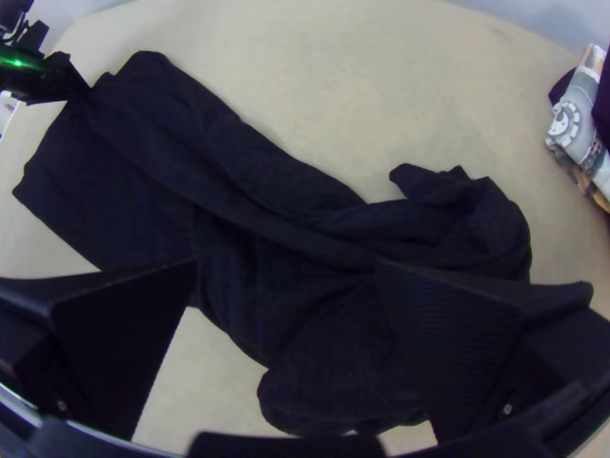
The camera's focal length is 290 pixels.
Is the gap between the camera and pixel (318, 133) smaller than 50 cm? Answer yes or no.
yes

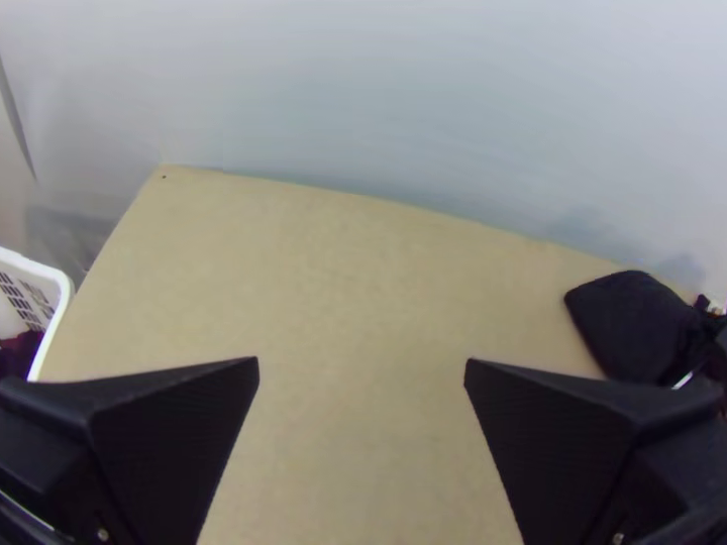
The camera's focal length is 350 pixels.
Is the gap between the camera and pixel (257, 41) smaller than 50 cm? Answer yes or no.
yes

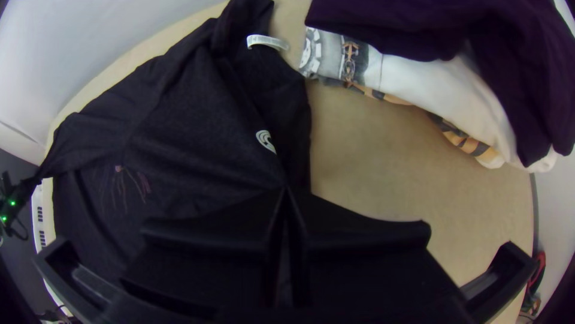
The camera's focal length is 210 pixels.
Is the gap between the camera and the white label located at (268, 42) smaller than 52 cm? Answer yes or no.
yes

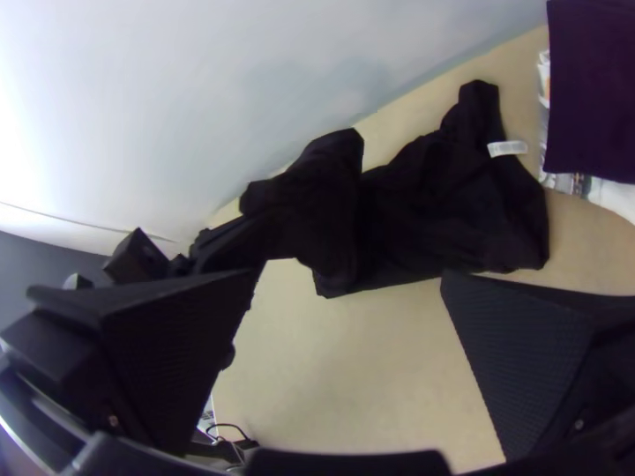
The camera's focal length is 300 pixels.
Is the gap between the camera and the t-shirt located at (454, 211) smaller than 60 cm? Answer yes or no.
yes

